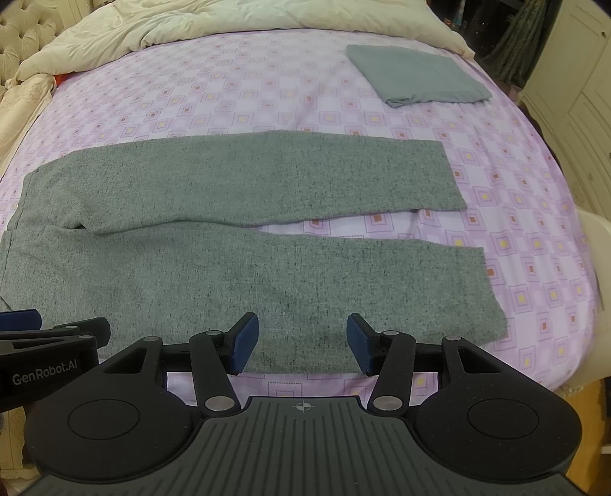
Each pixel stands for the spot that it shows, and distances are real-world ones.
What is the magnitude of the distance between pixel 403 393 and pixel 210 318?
10.22 inches

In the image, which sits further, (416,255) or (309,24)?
(309,24)

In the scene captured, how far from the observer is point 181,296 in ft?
0.976

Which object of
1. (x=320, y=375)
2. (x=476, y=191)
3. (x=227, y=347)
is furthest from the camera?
(x=476, y=191)

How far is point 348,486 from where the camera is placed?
0.117 ft

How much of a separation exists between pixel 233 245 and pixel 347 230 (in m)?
0.133

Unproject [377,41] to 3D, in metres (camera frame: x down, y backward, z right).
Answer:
(-0.598, -0.597, 0.203)

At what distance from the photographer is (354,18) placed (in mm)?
586

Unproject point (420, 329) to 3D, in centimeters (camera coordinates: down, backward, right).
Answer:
(7.6, -27.1, 12.1)

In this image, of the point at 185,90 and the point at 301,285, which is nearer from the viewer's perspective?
the point at 301,285

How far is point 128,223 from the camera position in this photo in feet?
1.007

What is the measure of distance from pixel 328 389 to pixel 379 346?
191 millimetres

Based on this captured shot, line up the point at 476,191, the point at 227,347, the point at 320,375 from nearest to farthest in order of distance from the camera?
1. the point at 227,347
2. the point at 320,375
3. the point at 476,191

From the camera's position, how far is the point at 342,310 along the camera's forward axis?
0.281 m

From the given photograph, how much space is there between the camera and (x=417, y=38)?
24.05 inches

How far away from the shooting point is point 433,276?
0.977ft

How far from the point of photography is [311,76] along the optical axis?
48.5 cm

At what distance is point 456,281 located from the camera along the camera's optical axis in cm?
29.5

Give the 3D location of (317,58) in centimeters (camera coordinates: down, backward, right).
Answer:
(-45.0, -52.8, 3.0)

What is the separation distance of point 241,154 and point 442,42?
75.2cm

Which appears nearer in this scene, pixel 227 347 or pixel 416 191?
pixel 227 347

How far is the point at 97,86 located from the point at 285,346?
883 mm

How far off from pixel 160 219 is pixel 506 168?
546 millimetres
